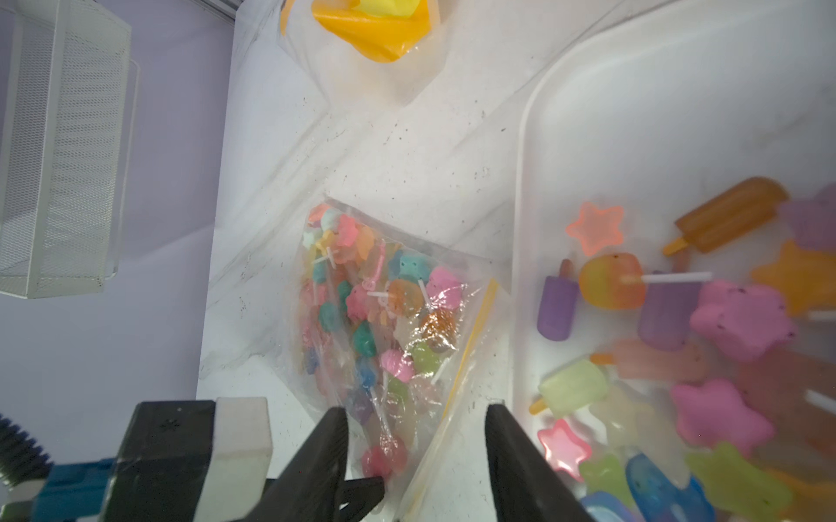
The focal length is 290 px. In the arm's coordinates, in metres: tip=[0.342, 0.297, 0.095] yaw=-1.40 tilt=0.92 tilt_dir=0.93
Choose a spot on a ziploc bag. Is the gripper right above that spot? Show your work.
Ziploc bag: pixel (402, 305)
Going straight down, the gripper lands at: (503, 383)
Error right in the picture ≈ -0.071 m
Error up in the picture ≈ 0.034 m
Picture right, in the arm's axes = (cos(yaw), sin(yaw)) = (cos(-1.40), sin(-1.40)) = (0.170, -0.985)
Picture up, in the arm's axes = (-sin(yaw), cos(yaw)) = (0.985, 0.170)
Move = error right × picture right + error up × picture up = -0.071 × (0.170, -0.985) + 0.034 × (0.985, 0.170) = (0.021, 0.076) m
Goal = tip + move = (0.342, 0.297) + (0.021, 0.076) = (0.363, 0.373) m
Length of the move = √(0.021² + 0.076²) = 0.079 m
Lined up (within 0.02 m)? 0.079 ≥ 0.02, so no
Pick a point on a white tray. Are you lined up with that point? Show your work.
White tray: pixel (689, 102)
Going straight down, the gripper lands at: (503, 383)
Error right in the picture ≈ 0.076 m
Error up in the picture ≈ 0.107 m
Picture right, in the arm's axes = (cos(yaw), sin(yaw)) = (cos(-1.40), sin(-1.40)) = (0.170, -0.985)
Picture up, in the arm's axes = (-sin(yaw), cos(yaw)) = (0.985, 0.170)
Move = error right × picture right + error up × picture up = 0.076 × (0.170, -0.985) + 0.107 × (0.985, 0.170) = (0.118, -0.057) m
Goal = tip + move = (0.342, 0.297) + (0.118, -0.057) = (0.460, 0.240) m
Length of the move = √(0.118² + (-0.057)²) = 0.131 m
Lined up (within 0.02 m)? 0.131 ≥ 0.02, so no
